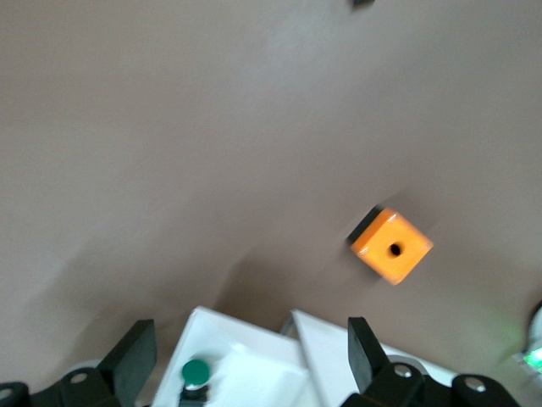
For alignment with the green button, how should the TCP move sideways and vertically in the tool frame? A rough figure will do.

87 mm to the left, then 191 mm down.

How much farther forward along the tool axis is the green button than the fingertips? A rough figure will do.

Roughly 246 mm.

